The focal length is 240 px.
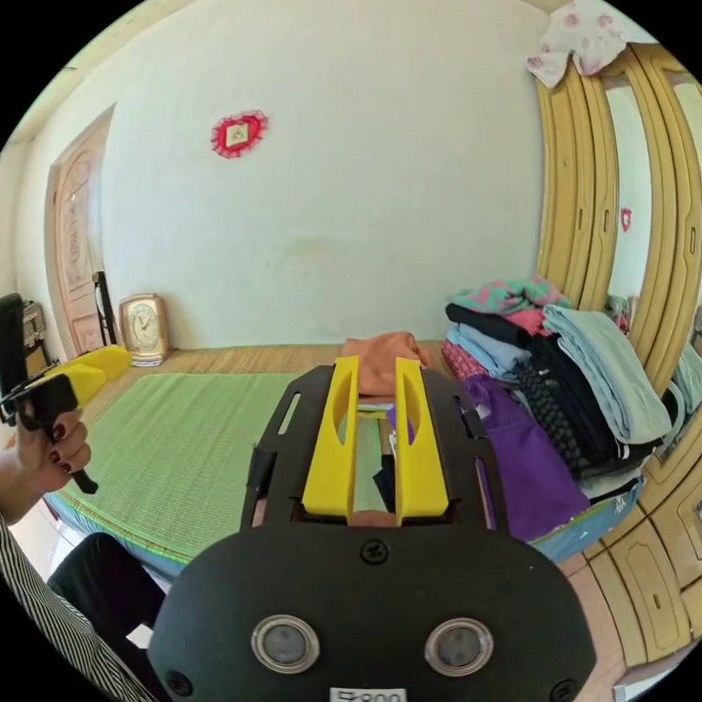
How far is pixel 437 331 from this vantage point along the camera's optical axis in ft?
4.087

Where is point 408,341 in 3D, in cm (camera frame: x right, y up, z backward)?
(23.2, 3.8, -96.2)

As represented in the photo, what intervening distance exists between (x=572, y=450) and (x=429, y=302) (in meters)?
0.954

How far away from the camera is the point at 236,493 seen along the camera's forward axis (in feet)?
1.695

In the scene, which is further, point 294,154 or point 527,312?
point 294,154

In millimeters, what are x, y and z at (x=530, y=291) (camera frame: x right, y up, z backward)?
(612, 216, -671)

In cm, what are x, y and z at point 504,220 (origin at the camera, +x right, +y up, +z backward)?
(78.3, 69.9, -99.9)

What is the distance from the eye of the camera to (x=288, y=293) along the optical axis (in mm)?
1174

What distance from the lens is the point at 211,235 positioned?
3.428 feet

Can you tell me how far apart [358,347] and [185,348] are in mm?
1059

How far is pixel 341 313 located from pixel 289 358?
343 mm

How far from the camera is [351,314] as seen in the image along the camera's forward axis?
121.8cm

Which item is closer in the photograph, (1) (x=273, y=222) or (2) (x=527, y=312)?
(2) (x=527, y=312)

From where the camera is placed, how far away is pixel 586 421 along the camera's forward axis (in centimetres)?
35.9

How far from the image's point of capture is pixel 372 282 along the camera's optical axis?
45.43 inches

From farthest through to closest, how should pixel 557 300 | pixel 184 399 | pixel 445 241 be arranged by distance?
pixel 445 241
pixel 184 399
pixel 557 300

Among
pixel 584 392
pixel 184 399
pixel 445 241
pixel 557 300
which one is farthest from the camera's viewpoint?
pixel 445 241

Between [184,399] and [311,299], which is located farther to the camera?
[311,299]

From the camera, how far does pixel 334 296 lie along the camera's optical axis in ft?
3.880

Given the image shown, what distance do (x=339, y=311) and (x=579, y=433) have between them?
3.579ft

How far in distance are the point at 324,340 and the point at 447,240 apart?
809 millimetres

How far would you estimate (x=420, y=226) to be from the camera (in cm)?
104.0

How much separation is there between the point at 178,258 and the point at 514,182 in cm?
182.5
